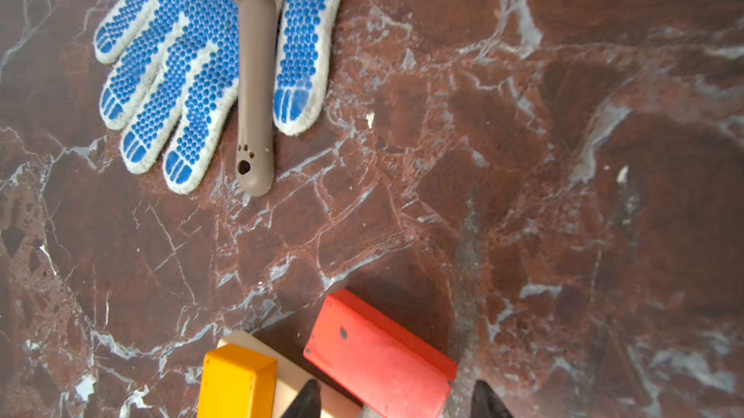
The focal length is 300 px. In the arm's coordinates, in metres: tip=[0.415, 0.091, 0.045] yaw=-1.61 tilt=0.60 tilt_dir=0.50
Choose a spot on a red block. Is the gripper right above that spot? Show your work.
Red block: at (378, 359)
Where the gripper would land: (406, 368)
Gap right in the picture ≈ -0.012 m
Gap up in the picture ≈ 0.002 m
Picture right, in the arm's axes = (cos(yaw), sin(yaw)) = (cos(-1.61), sin(-1.61)) = (-0.039, -0.999)
Picture up, in the arm's axes = (-sin(yaw), cos(yaw)) = (0.999, -0.039)
Move = gap right × picture right + gap up × picture up = -0.012 × (-0.039, -0.999) + 0.002 × (0.999, -0.039) = (0.002, 0.012) m
New position = tip + move = (0.415, 0.091) + (0.002, 0.012) = (0.417, 0.103) m
Length of the move = √(0.002² + 0.012²) = 0.012 m
Lined up (within 0.02 m)? 0.012 < 0.02, so yes
